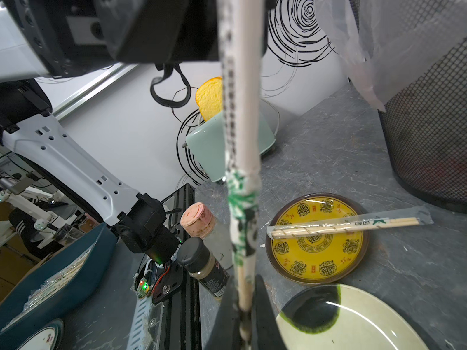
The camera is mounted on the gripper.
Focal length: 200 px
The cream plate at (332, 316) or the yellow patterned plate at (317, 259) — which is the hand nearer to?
Closer one's the cream plate.
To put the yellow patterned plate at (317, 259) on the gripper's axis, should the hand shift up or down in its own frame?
The gripper should go down.
